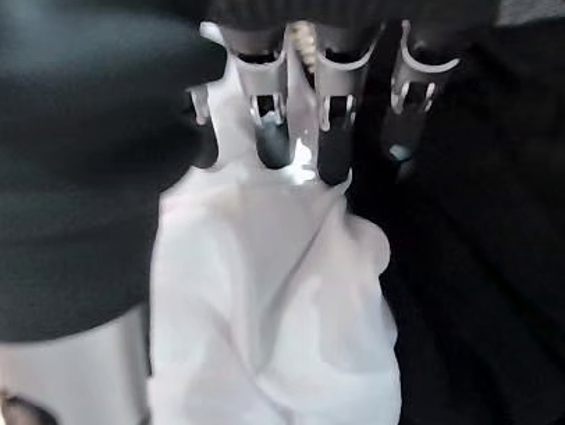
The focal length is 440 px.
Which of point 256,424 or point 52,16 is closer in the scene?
point 52,16

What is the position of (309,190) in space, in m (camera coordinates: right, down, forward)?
(0.011, -0.009, 0.180)

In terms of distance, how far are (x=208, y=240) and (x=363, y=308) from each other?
6.4cm

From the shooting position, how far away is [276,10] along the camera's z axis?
72 mm

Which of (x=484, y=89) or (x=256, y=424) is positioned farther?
(x=484, y=89)

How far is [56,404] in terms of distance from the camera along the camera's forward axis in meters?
0.065

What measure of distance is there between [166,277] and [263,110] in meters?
0.070

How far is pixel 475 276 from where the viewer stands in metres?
0.188

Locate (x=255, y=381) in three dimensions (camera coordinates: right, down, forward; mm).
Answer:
(-10, 62, 155)

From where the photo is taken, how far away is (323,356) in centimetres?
15.6

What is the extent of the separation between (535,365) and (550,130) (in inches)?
4.11

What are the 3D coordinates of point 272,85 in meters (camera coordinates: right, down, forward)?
(-0.003, -0.040, 0.147)

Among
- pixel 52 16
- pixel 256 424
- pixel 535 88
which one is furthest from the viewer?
pixel 535 88

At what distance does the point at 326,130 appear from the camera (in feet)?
0.511

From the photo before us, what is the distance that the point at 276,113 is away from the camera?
15.8 cm

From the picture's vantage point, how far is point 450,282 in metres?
0.188

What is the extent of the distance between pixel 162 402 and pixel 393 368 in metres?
0.086

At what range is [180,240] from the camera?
16.7 cm

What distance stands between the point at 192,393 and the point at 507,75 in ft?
0.661

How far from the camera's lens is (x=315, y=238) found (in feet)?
0.560

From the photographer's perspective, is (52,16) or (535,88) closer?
(52,16)

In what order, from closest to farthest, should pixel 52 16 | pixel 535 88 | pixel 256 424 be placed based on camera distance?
pixel 52 16, pixel 256 424, pixel 535 88

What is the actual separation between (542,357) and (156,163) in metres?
0.183
